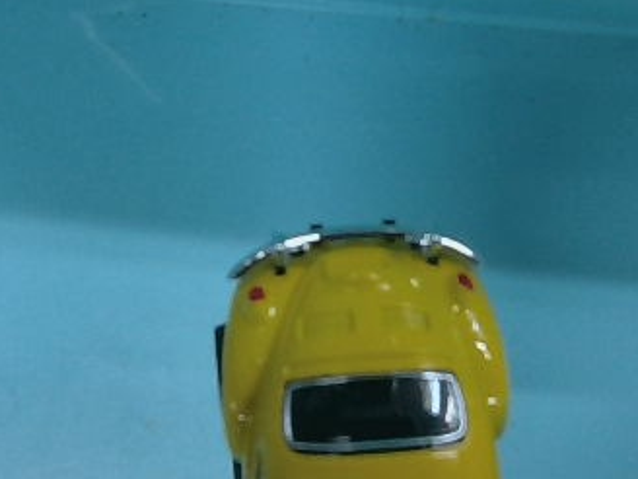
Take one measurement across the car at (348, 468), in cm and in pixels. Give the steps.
Actual size ≈ 4.1 cm
Edges: (236, 469), (499, 467)
Apparent size = sqrt((499 - 236)^2 + (469 - 467)^2) = 263 px
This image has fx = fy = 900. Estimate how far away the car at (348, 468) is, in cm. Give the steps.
Distance from the camera = focal length * actual size / apparent size = 900 * 4.1 / 263 = 14.0 cm
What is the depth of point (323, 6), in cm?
21.2
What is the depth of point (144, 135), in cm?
22.4
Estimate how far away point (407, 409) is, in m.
0.134
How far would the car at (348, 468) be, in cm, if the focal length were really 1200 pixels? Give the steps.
Distance from the camera = focal length * actual size / apparent size = 1200 * 4.1 / 263 = 18.7 cm
